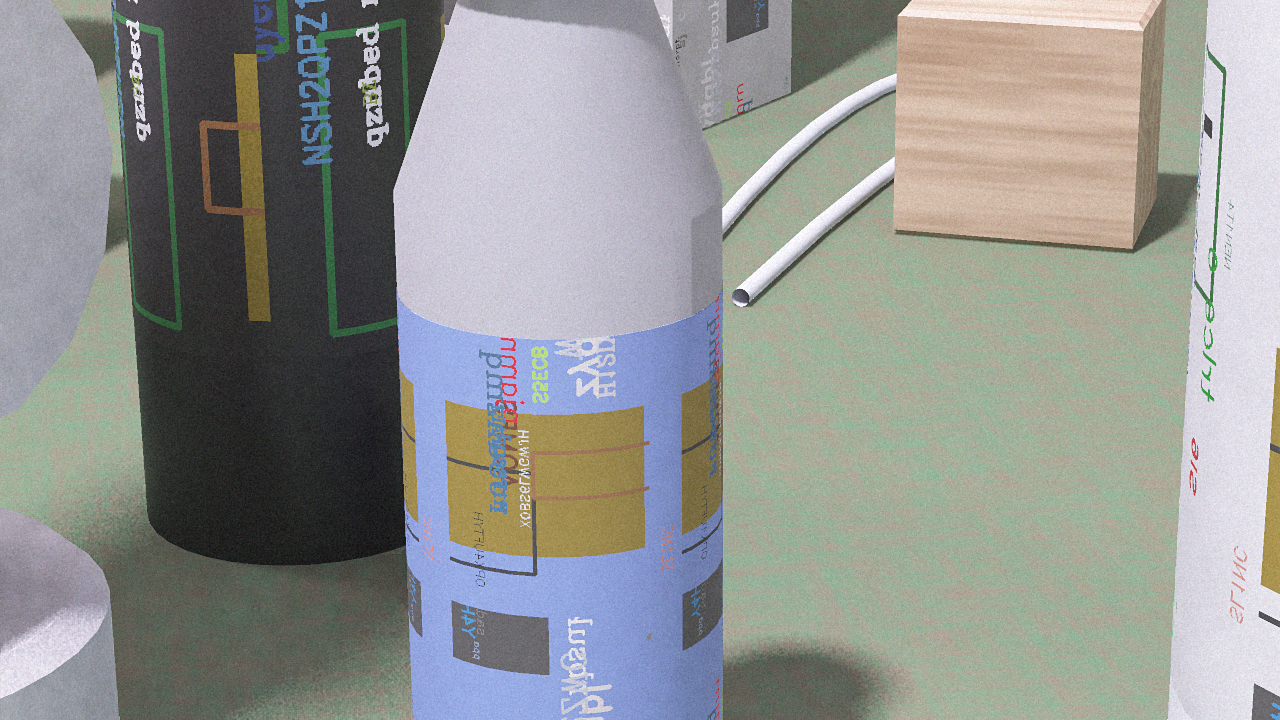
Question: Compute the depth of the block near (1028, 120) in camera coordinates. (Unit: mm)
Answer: 723

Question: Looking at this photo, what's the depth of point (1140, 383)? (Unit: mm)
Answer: 644

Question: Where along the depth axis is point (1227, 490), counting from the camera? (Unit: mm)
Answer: 392

